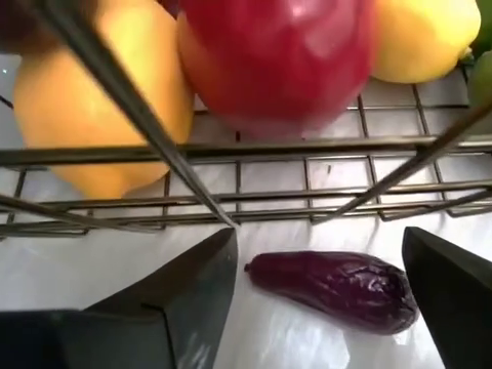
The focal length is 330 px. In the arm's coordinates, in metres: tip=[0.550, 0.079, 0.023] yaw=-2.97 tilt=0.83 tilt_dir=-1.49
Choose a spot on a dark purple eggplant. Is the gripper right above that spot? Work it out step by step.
Dark purple eggplant: at (336, 290)
Going straight down, the gripper lands at: (312, 251)
Gap right in the image ≈ 0.007 m
Gap up in the image ≈ -0.013 m
Image right, in the arm's axes = (cos(yaw), sin(yaw)) = (cos(-2.97), sin(-2.97)) = (-0.985, -0.171)
Image up, in the arm's axes = (-sin(yaw), cos(yaw)) = (0.171, -0.985)
Move = gap right * image right + gap up * image up = 0.007 * (-0.985, -0.171) + (-0.013) * (0.171, -0.985) = (-0.009, 0.012) m
Goal = tip + move = (0.550, 0.079) + (-0.009, 0.012) = (0.541, 0.091) m
Length of the move = sqrt((-0.009)^2 + 0.012^2) = 0.015 m
Lined up (within 0.02 m)? 0.015 < 0.02, so yes
